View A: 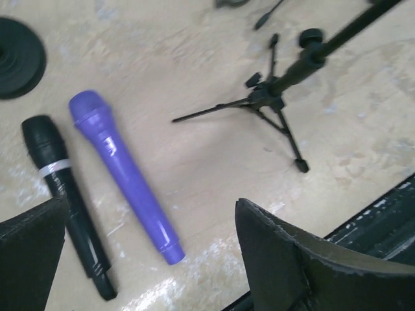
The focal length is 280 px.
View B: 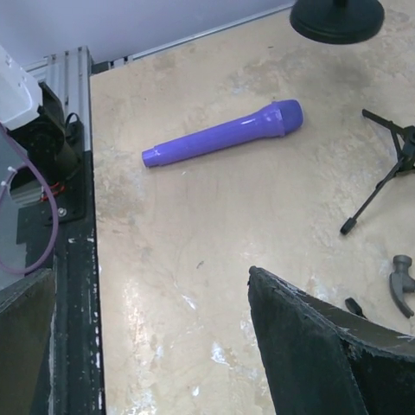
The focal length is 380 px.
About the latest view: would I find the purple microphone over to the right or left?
right
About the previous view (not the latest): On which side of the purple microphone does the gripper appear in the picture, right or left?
right
